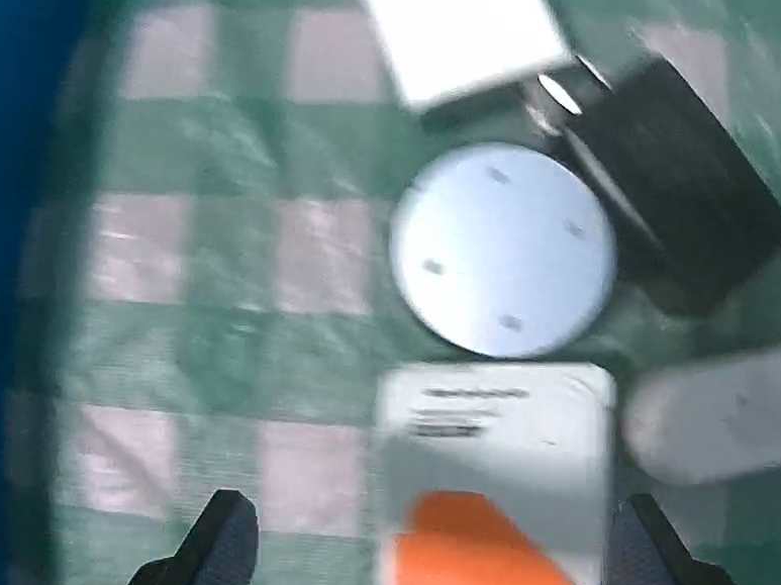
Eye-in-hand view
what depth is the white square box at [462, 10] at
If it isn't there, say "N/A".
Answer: The camera is 16.3 cm from the white square box at [462, 10].
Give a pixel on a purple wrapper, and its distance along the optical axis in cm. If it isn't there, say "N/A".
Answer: N/A
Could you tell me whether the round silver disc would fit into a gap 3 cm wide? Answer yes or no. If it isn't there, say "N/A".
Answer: no
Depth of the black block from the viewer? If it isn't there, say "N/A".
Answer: 14.8 cm from the camera.
